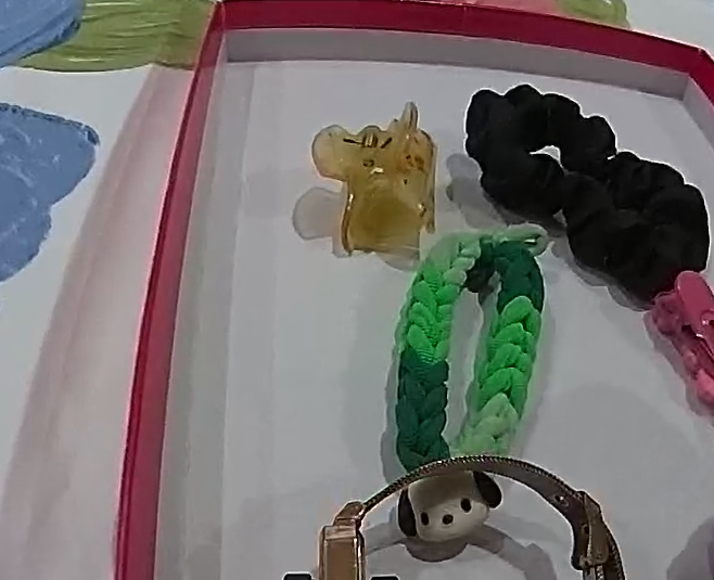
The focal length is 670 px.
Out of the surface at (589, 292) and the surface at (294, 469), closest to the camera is the surface at (294, 469).
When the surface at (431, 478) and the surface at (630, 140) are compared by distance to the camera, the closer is the surface at (431, 478).
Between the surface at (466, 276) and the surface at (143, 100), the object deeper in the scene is the surface at (143, 100).
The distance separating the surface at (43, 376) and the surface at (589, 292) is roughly 15.3 centimetres.
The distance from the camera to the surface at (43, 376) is 15.2 centimetres.
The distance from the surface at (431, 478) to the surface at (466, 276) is 6.2 centimetres.
